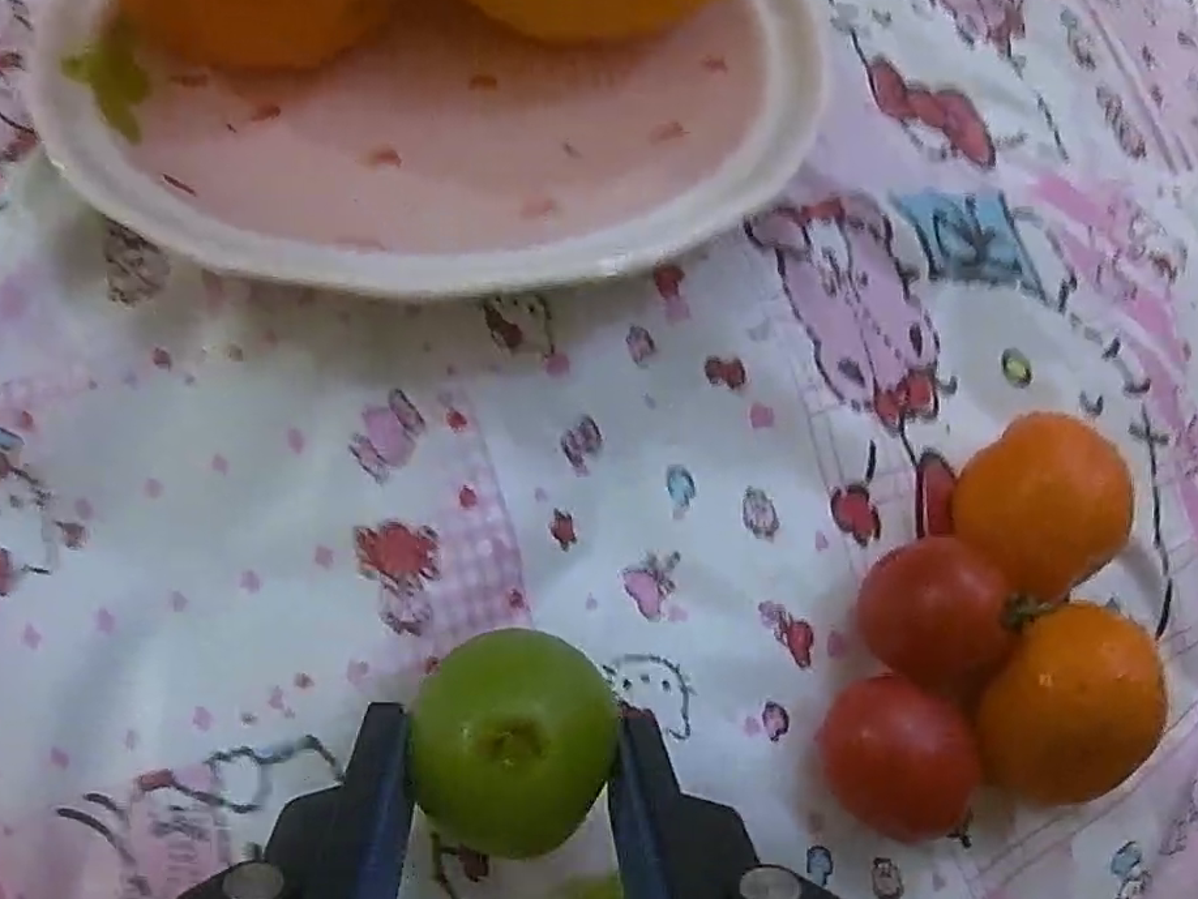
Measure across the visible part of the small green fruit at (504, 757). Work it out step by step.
Physical span: about 3.4 cm
Edge pixels: (471, 849), (549, 636)
Apparent span = sqrt((549 - 471)^2 + (849 - 636)^2) = 227 px
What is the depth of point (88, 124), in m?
0.144
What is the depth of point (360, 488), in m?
0.151
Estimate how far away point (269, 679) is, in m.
0.141
